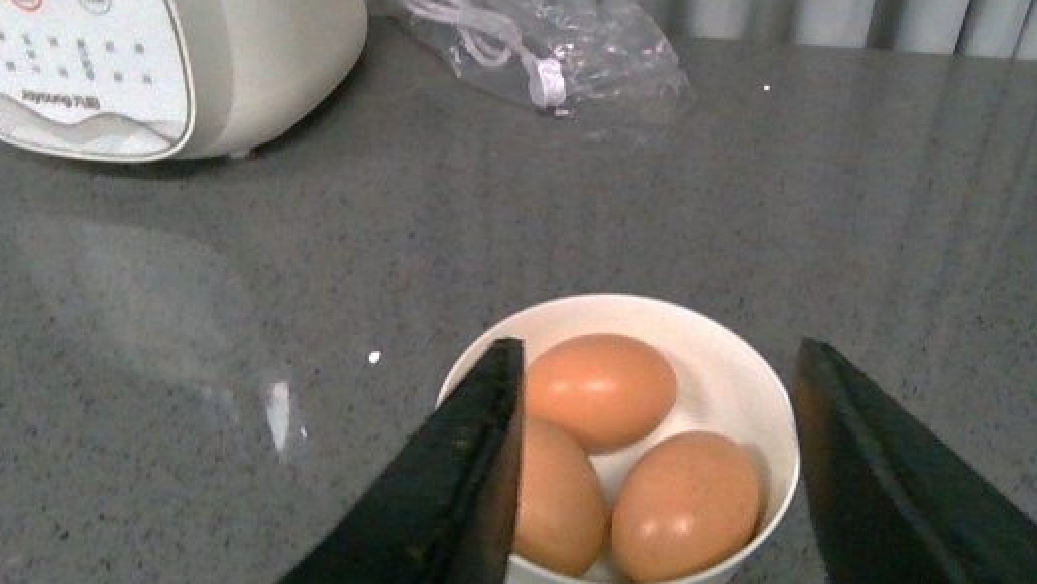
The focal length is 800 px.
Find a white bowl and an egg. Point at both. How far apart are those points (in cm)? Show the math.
White bowl: pixel (733, 396), depth ≈ 29.0 cm
Egg: pixel (604, 386), depth ≈ 27.3 cm
Gap across the image ≈ 4.8 cm
Depth gap = 29.0 - 27.3 = 1.7 cm
Total distance = sqrt(gap across the image^2 + depth gap^2) = sqrt(4.8^2 + 1.7^2) = 5.1 cm
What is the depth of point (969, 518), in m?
0.069
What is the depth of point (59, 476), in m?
0.289
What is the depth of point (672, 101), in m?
0.534
